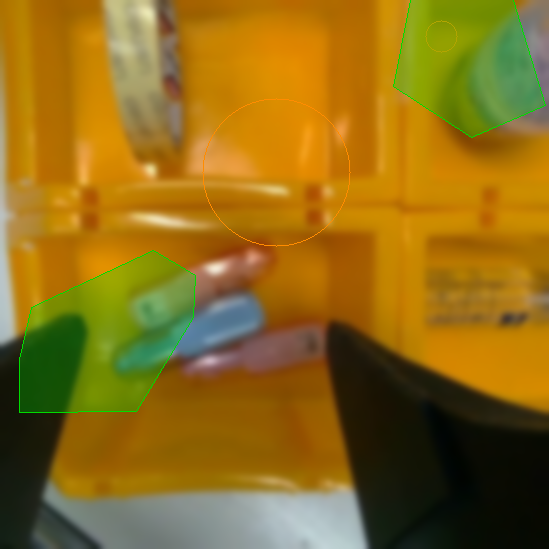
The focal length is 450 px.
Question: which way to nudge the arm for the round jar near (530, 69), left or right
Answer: right

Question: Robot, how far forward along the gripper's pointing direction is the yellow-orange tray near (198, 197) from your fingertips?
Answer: 5.3 cm

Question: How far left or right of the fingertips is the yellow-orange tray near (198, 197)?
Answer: left 0.3 cm

